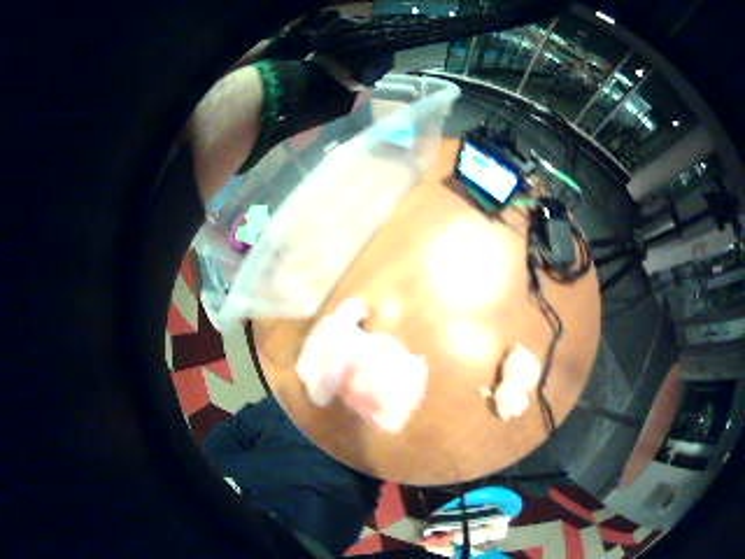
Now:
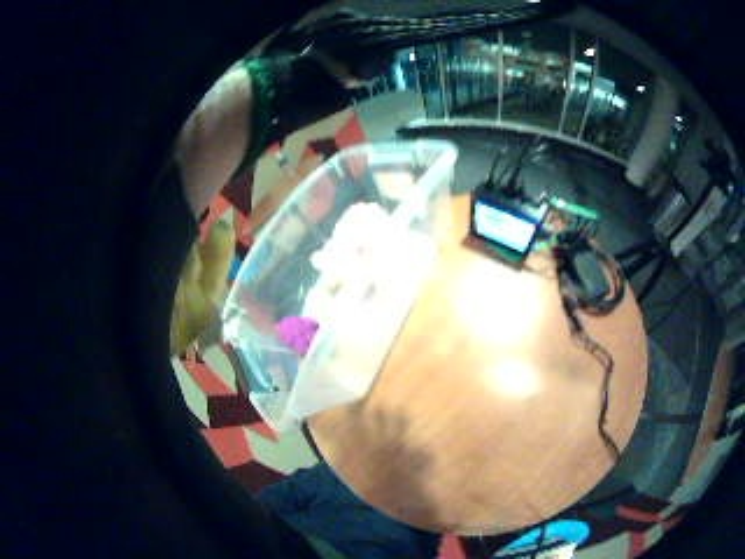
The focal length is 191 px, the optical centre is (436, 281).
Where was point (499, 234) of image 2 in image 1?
[481, 178]
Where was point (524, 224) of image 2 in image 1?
[507, 173]
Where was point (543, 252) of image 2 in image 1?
[520, 210]
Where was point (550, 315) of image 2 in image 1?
[512, 269]
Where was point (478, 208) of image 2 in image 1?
[466, 148]
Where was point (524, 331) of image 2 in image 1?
[483, 277]
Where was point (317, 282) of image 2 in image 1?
[288, 199]
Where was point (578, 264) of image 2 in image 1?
[550, 229]
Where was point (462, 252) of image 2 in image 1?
[440, 190]
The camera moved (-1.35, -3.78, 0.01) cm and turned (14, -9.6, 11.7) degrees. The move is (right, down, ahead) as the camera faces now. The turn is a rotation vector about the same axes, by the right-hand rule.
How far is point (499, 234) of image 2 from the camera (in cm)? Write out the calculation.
Same point in image 1: (481, 178)
Lens distortion: too large to triangulate
Depth ≈ 33.2 cm
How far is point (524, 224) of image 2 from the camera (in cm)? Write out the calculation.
Same point in image 1: (507, 173)
Lens distortion: too large to triangulate
Depth ≈ 27.2 cm
